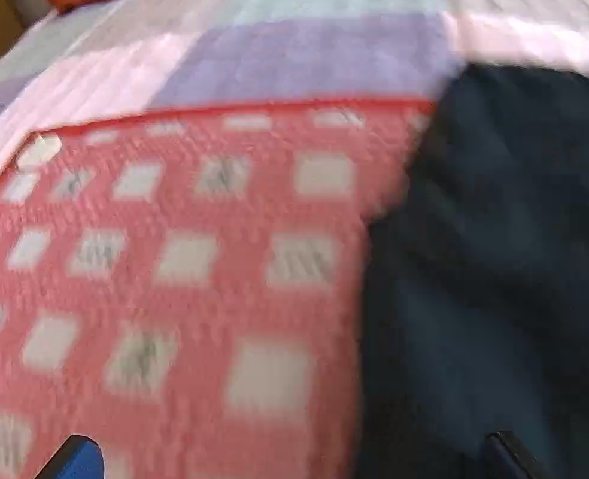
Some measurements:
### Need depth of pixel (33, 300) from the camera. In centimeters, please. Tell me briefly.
Maybe 28.1 centimeters.

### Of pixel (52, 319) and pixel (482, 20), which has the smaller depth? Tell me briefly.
Pixel (52, 319) sits closer.

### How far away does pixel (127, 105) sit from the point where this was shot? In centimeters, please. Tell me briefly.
About 44.1 centimeters.

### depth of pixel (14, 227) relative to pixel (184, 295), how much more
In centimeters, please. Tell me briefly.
8.8 centimeters, approximately.

